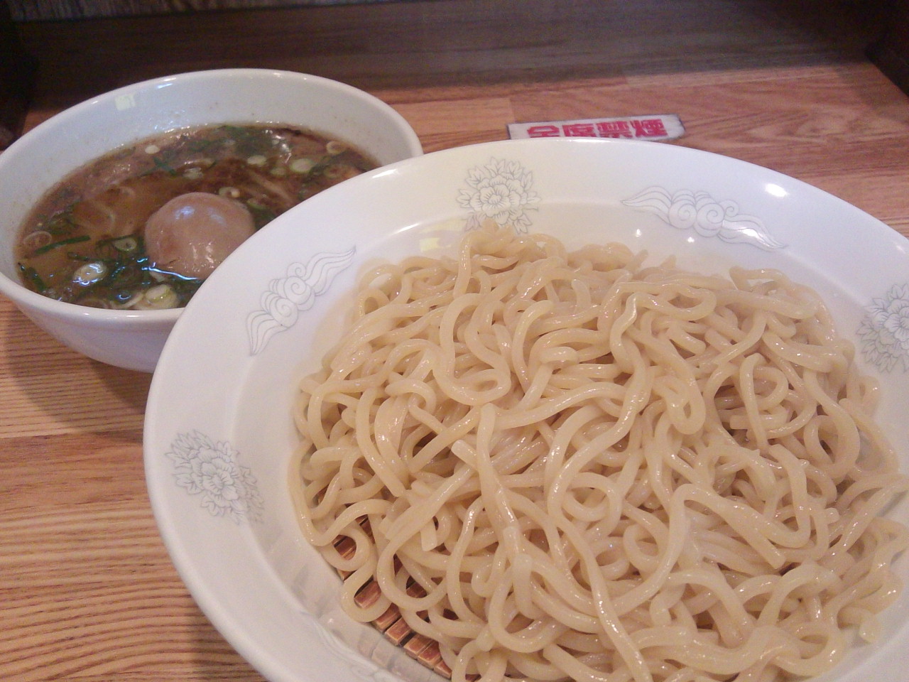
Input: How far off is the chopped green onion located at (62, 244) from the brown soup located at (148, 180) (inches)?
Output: around 1.8 inches
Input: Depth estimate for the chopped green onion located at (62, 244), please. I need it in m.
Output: around 0.303 meters
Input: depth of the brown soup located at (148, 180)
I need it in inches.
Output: around 13.1 inches
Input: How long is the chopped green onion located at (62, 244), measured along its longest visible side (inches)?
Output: around 0.8 inches
